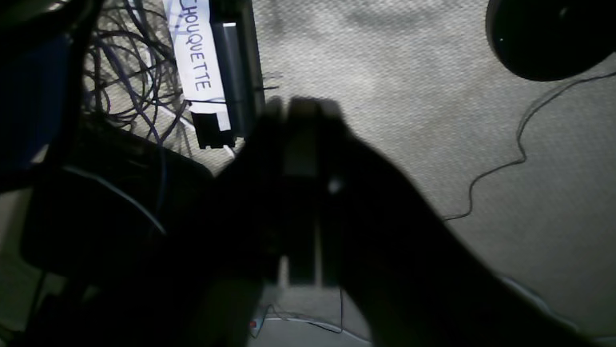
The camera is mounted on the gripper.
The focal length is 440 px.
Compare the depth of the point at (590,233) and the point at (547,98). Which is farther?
the point at (590,233)
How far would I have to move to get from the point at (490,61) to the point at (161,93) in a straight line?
52.9 centimeters
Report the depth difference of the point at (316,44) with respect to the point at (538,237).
-24.4 centimeters
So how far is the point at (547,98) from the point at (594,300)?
58.6 centimeters
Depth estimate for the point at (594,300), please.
103.8 centimeters
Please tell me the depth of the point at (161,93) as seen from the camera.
69.5 centimeters
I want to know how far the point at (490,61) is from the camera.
69.6 centimeters
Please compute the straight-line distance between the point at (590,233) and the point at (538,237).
10.6 centimeters
